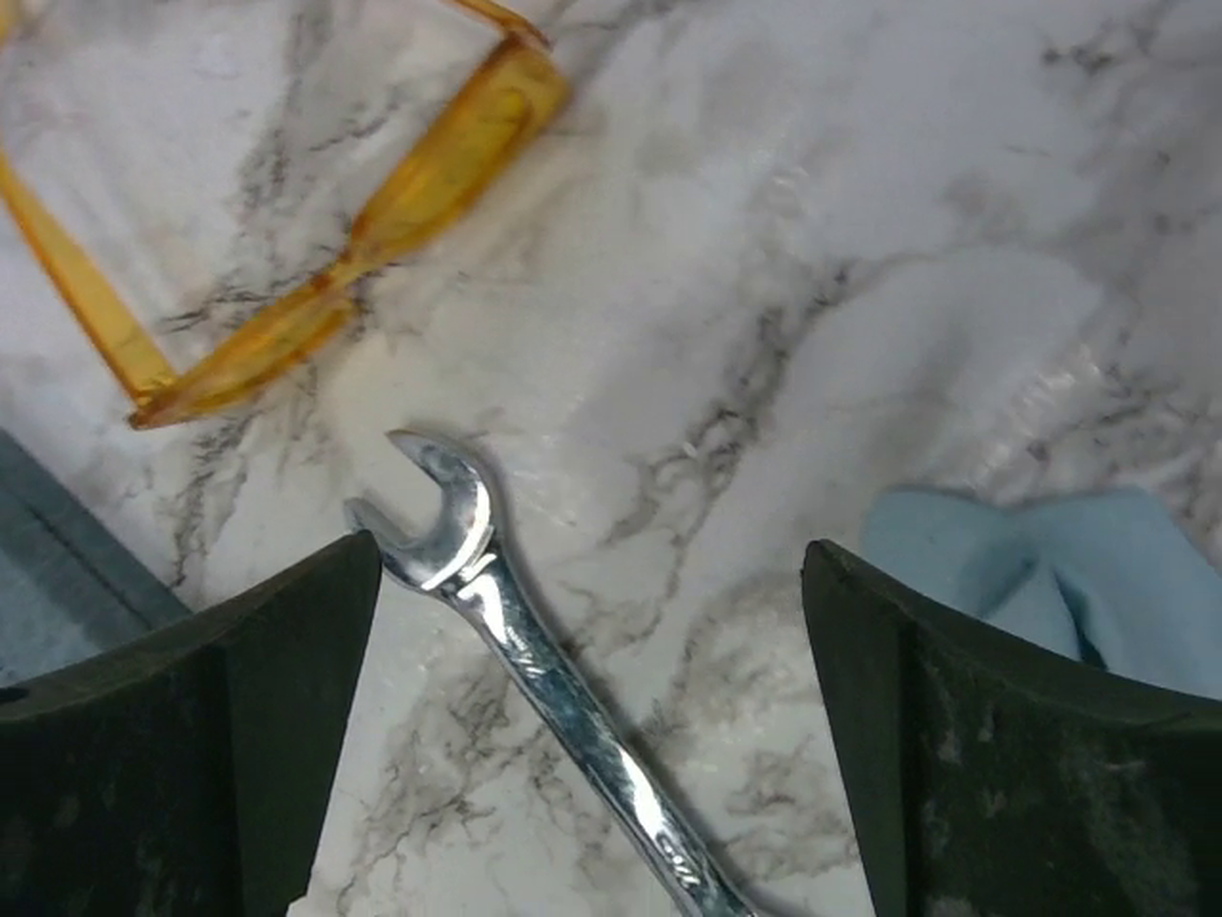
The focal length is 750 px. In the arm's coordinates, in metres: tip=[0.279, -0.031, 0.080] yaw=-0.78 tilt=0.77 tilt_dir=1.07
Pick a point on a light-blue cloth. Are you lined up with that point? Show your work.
Light-blue cloth: at (1093, 574)
Where the gripper would land if lowered vertically: (659, 501)
Offset right in the image ~ 0.110 m
Offset up in the image ~ -0.013 m
Image right, in the arm's axes = (cos(yaw), sin(yaw)) = (cos(-0.78), sin(-0.78)) = (0.711, -0.703)
Image up, in the arm's axes = (-sin(yaw), cos(yaw)) = (0.703, 0.711)
Move = offset right * image right + offset up * image up = 0.110 * (0.711, -0.703) + (-0.013) * (0.703, 0.711) = (0.069, -0.087) m
Goal = tip + move = (0.279, -0.031) + (0.069, -0.087) = (0.348, -0.118) m
Distance to move = sqrt(0.069**2 + (-0.087)**2) = 0.111 m
Lined up (within 0.02 m)? 0.111 >= 0.02, so no
